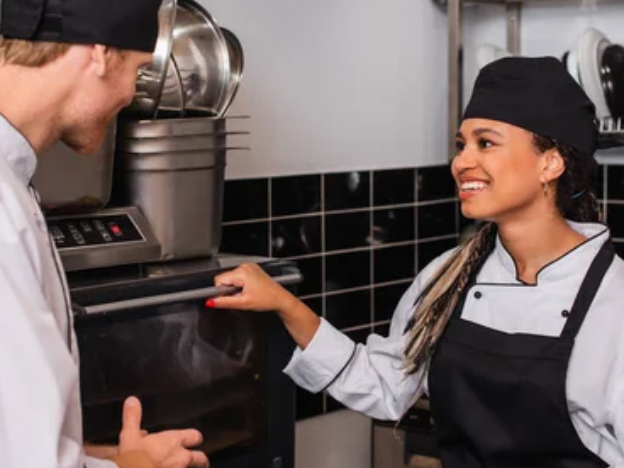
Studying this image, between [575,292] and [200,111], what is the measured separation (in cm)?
80

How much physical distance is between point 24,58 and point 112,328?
0.68 metres

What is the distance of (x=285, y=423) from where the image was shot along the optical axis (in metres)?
2.54

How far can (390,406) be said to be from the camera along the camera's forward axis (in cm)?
248

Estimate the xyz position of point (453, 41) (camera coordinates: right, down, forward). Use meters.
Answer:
(0.40, -0.55, 3.69)

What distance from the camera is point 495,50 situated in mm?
3626

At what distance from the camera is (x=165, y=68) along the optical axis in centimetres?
234

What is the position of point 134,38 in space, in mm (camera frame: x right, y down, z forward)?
(-235, -260, 1709)

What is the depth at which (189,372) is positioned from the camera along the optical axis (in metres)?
2.35

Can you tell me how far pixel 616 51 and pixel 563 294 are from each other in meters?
1.38

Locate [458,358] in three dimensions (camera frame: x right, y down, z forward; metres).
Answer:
(0.27, 0.23, 2.35)

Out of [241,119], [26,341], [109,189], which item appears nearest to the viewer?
[26,341]

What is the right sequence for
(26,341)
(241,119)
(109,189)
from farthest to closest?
(241,119), (109,189), (26,341)

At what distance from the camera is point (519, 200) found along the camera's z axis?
2.29 m

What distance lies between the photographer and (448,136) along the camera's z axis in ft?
12.5

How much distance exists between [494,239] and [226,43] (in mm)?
653

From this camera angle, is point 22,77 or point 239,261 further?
point 239,261

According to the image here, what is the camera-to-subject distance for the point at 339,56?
3.46 m

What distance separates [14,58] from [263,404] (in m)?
1.06

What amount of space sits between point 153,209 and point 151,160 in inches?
3.6

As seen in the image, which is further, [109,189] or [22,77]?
[109,189]

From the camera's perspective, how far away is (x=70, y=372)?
1560 millimetres

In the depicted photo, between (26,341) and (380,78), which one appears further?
(380,78)
